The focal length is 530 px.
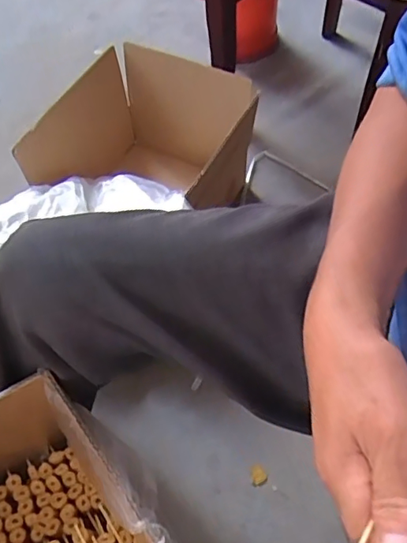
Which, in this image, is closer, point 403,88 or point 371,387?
point 371,387

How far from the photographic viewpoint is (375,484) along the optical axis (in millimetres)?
261

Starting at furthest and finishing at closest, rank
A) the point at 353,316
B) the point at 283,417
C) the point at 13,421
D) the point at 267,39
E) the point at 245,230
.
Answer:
the point at 267,39 > the point at 13,421 > the point at 283,417 > the point at 245,230 > the point at 353,316

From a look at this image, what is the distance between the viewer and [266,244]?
1.391ft

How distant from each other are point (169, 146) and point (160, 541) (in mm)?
961

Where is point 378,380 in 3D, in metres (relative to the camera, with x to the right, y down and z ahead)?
(0.089, 0.056, 0.271)

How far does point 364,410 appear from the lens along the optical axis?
266 mm

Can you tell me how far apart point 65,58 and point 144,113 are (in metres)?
0.42

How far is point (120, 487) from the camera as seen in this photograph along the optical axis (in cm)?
44.9

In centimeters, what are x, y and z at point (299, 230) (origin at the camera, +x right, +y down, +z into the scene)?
(7.8, -3.4, 43.4)

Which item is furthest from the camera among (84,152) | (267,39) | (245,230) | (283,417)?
(267,39)

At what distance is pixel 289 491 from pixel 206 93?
0.89 m

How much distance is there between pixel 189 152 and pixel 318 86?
34.5 centimetres

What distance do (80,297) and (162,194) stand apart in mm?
504

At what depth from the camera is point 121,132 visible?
43.89 inches

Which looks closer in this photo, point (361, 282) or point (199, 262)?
point (361, 282)

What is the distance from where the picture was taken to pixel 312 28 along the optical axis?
4.783 ft

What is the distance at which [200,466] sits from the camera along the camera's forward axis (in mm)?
759

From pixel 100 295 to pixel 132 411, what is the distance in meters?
0.45

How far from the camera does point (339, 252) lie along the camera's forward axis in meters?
0.33

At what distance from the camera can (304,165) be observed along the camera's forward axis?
44.74 inches

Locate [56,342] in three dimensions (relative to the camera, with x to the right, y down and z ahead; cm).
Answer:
(-11.8, 5.7, 41.5)

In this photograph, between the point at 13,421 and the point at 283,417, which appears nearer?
the point at 283,417
